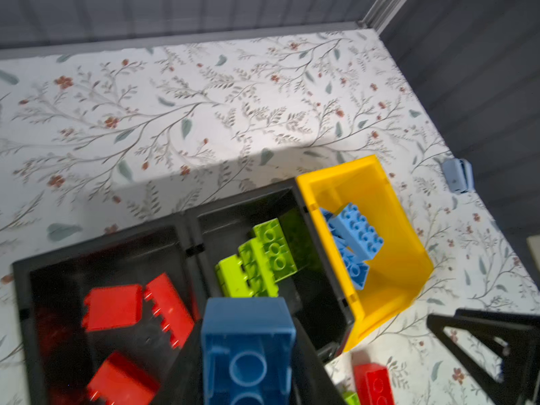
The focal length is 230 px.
If y coordinates were measured upward from the bottom edge of the photo, which of the light blue studded plastic brick located at (350, 224) or the glossy blue brick located at (257, 381) would have the smaller y?
A) the glossy blue brick
B) the light blue studded plastic brick
=> A
Would pushing the glossy blue brick located at (257, 381) toward the light blue studded plastic brick located at (350, 224) send it rightward in this image?
A) yes
B) no
=> A
